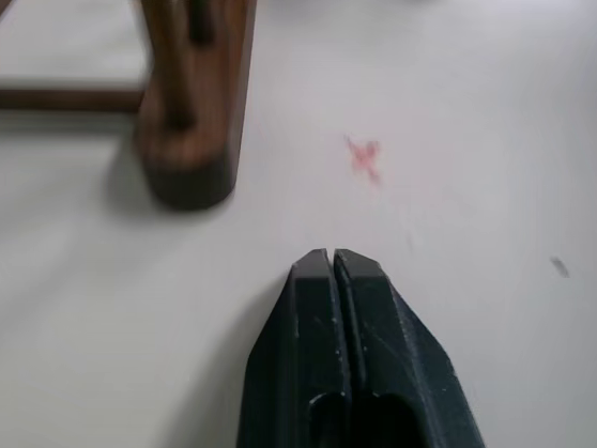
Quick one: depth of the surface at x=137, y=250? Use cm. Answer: 10.5cm.
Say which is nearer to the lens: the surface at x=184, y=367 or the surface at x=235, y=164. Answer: The surface at x=184, y=367.
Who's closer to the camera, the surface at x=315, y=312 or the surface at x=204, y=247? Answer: The surface at x=315, y=312.
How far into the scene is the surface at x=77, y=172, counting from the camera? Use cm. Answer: 11.5cm.
